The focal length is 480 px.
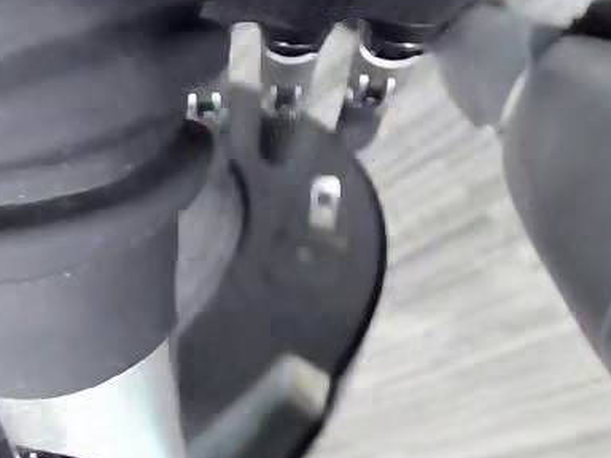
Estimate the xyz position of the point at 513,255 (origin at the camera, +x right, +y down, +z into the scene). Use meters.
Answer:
(0.281, 0.034, 0.691)

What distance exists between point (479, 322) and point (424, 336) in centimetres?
8.9

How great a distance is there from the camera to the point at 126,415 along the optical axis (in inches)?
2.84

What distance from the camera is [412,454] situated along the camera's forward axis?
982 mm

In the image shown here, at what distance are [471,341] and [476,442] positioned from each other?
0.261 meters

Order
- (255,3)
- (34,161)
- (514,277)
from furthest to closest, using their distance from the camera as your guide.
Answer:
(514,277) > (255,3) > (34,161)

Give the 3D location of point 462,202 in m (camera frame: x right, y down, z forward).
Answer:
(0.202, -0.036, 0.649)

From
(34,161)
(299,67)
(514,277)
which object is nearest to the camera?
(34,161)

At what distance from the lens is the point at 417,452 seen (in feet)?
3.207

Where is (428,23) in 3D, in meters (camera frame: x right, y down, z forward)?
(0.023, -0.039, 0.092)

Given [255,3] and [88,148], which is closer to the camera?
[88,148]

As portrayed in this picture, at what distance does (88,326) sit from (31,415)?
19 millimetres

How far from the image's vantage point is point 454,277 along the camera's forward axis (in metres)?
0.731

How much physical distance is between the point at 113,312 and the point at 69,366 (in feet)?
0.034

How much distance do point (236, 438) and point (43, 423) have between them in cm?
5.4

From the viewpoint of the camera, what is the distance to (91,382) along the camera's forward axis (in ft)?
0.213

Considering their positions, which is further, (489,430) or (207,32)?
(489,430)

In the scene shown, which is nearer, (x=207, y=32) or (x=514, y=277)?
(x=207, y=32)

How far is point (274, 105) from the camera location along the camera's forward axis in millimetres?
171

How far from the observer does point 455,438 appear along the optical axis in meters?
0.944

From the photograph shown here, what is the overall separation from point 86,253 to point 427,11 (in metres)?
0.072

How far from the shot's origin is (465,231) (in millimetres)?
677

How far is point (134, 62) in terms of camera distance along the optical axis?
0.045 meters
